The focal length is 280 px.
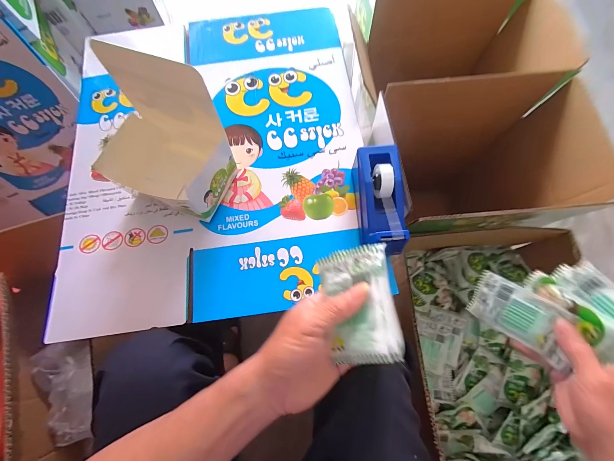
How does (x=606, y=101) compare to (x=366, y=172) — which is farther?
(x=606, y=101)

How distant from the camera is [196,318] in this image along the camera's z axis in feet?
1.319

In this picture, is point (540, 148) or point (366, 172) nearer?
point (366, 172)

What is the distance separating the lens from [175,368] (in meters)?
0.317

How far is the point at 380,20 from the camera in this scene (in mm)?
605

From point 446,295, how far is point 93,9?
150.2cm

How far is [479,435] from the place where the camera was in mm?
509

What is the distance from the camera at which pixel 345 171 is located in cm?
47.6

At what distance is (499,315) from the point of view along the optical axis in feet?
1.201

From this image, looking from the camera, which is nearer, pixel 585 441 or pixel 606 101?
pixel 585 441

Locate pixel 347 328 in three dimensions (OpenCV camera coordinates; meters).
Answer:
(0.037, 0.091, 0.263)

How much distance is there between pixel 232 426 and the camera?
243 millimetres

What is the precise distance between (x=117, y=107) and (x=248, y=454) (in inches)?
33.31

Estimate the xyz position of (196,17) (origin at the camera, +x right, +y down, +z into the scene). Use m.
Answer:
(-0.515, -0.991, 1.307)

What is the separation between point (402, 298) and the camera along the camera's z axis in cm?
45.9

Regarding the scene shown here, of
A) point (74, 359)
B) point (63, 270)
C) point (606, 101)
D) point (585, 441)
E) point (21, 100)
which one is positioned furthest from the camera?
point (606, 101)

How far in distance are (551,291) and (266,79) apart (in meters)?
0.559

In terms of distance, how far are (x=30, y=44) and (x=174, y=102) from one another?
67.5cm

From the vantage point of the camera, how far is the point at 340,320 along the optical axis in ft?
0.828

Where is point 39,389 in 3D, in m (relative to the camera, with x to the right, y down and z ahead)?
(-0.526, 0.313, 0.554)

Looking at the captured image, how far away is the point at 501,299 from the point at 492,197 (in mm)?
363

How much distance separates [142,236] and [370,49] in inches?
24.56

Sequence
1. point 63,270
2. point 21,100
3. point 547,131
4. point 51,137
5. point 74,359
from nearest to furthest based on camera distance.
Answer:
1. point 63,270
2. point 547,131
3. point 74,359
4. point 21,100
5. point 51,137
